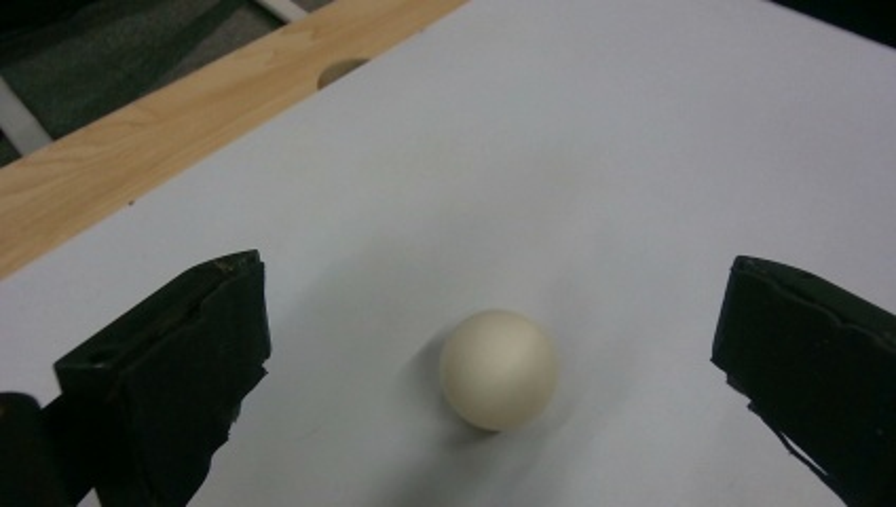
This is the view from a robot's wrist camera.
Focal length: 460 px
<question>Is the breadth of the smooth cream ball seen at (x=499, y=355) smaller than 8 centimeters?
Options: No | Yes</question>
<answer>Yes</answer>
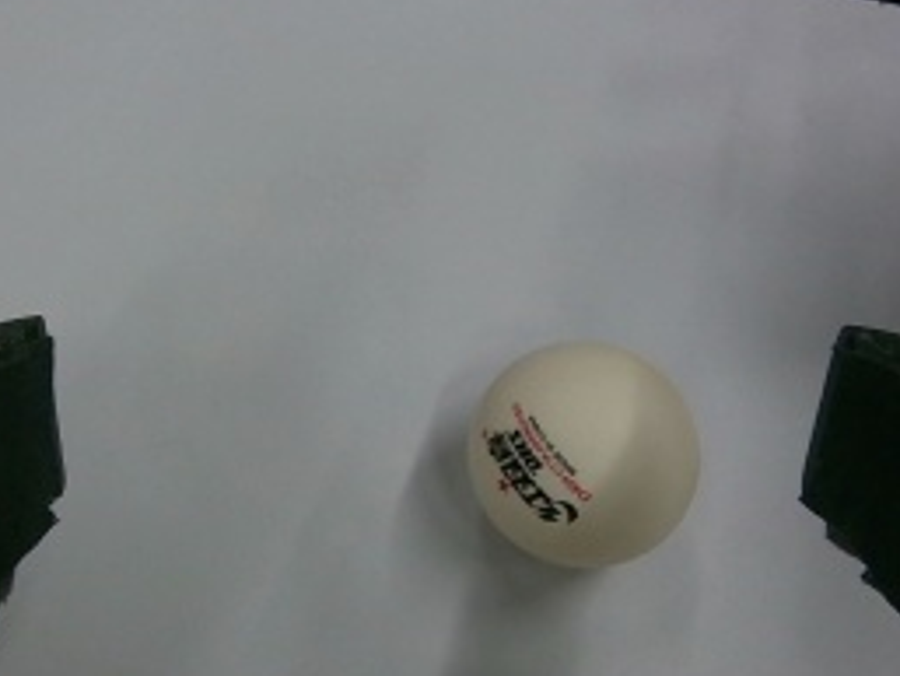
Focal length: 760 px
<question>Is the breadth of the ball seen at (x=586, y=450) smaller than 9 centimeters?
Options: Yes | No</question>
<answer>Yes</answer>
